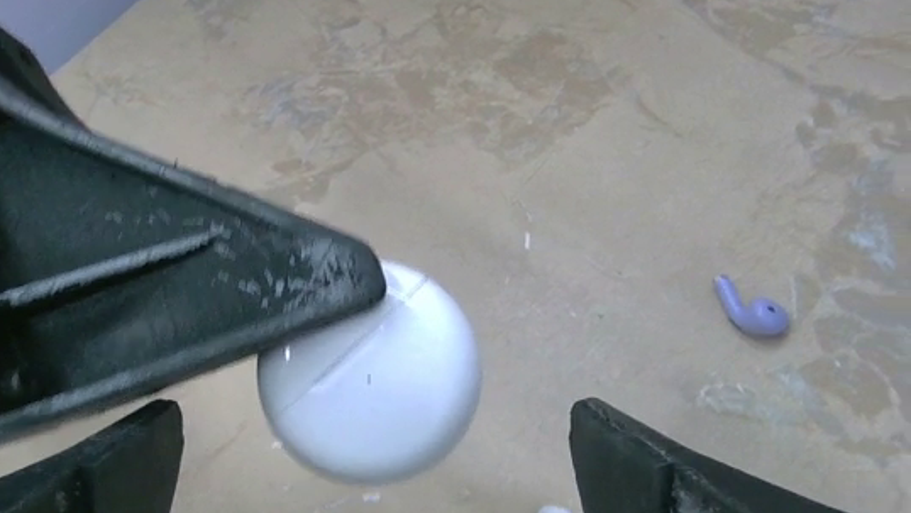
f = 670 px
Operator: need distance the lilac earbud seen at (x=762, y=317) to the round white charging case seen at (x=371, y=397)
[A] 19 centimeters
[B] 30 centimeters
[C] 48 centimeters
Robot: [A] 19 centimeters
Operator: How much is the width of the round white charging case seen at (x=371, y=397)?
[A] 5 centimeters
[B] 7 centimeters
Robot: [A] 5 centimeters
